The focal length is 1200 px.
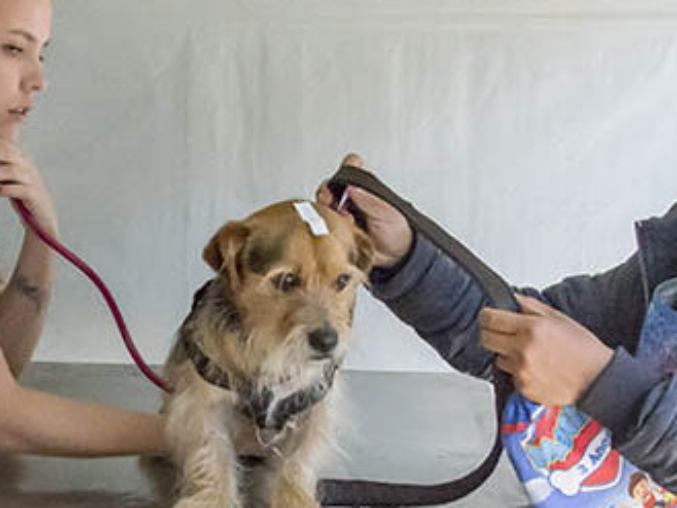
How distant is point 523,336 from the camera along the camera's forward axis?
141 centimetres

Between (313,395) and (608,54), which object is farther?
(608,54)

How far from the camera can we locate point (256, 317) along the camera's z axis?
1663mm

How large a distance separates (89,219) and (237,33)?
22.1 inches

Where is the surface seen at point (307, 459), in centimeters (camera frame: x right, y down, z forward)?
(-4, 29, 167)

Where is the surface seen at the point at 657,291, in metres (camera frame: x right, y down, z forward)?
(0.48, 0.06, 1.83)

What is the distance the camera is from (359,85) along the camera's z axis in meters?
2.77

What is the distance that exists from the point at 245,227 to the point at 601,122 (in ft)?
4.31

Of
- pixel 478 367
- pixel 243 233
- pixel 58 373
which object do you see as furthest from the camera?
pixel 58 373

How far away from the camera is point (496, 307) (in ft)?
4.89

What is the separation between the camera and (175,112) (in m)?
2.79

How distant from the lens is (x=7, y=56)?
1.88 meters

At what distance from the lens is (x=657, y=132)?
275cm

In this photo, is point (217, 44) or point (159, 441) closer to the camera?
point (159, 441)

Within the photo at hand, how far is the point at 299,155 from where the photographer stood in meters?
2.79

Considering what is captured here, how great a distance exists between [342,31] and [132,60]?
0.49m

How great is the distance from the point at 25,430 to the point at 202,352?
30cm

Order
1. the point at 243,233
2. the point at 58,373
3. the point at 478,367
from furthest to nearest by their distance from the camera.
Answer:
the point at 58,373 → the point at 478,367 → the point at 243,233

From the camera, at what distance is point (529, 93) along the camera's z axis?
276 centimetres

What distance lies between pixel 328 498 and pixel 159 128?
134cm

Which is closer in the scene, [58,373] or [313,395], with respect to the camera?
[313,395]

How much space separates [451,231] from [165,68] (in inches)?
30.0

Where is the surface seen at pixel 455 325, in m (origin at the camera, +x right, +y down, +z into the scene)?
(0.19, 0.12, 1.99)
